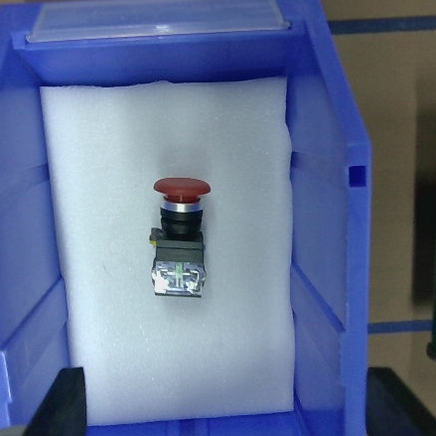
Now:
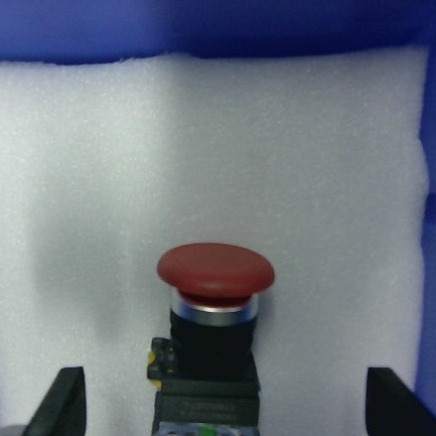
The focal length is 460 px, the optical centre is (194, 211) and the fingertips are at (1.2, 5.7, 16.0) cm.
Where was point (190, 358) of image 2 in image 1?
[170, 230]
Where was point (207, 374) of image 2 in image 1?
[178, 238]
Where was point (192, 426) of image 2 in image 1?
[171, 263]
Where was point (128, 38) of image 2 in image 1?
[137, 74]
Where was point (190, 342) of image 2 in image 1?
[170, 221]
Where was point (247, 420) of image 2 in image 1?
[198, 260]
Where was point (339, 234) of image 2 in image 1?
[247, 173]
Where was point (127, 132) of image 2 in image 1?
[137, 121]
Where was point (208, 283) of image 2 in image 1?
[178, 190]
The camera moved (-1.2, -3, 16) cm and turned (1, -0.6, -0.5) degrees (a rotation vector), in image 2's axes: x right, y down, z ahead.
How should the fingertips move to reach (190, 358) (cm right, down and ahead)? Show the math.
In image 1: (170, 230)
Lens distortion: small
Without the rotation = (170, 230) rotated by (-1, 0.6, 0.5) degrees = (175, 238)
Parallax in y = 238 - 358 = -120 px
Pixels from centre = 238 - 211 = 27 px
Depth = (focal length × move down - pixels from centre × move ahead) / parallax = (460 × (-3) - 27 × 16) / (-120) = (-1380 - 432) / (-120) = -1812 / (-120) = 15.1 cm
Right of the camera = (x - centre x) × depth / focal length = (190 - 194) × 15.1 / 460 = -0.1 cm
Down from the camera = (y - centre y) × depth / focal length = (358 - 211) × 15.1 / 460 = 4.8 cm
From the fingertips = (right, down, depth) - fingertips = (-0.1, 4.8, 15.1) - (1.2, 5.7, 16.0) = (-1.3, -0.9, -0.9) cm
If I closed now, would that point be between the fingertips? maybe
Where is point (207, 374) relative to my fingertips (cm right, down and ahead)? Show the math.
In image 1: (178, 238)
Lens distortion: small
Without the rotation = (178, 238) rotated by (-1, 0.6, 0.5) degrees = (183, 246)
Parallax in y = 246 - 374 = -128 px
Pixels from centre = 246 - 211 = 35 px
Depth = (focal length × move down - pixels from centre × move ahead) / parallax = (460 × (-3) - 35 × 16) / (-128) = (-1380 - 560) / (-128) = -1940 / (-128) = 15.2 cm
Right of the camera = (x - centre x) × depth / focal length = (207 - 194) × 15.2 / 460 = 0.4 cm
Down from the camera = (y - centre y) × depth / focal length = (374 - 211) × 15.2 / 460 = 5.4 cm
From the fingertips = (right, down, depth) - fingertips = (0.4, 5.4, 15.2) - (1.2, 5.7, 16.0) = (-0.8, -0.3, -0.8) cm
If I closed now, would that point be between the fingertips? yes
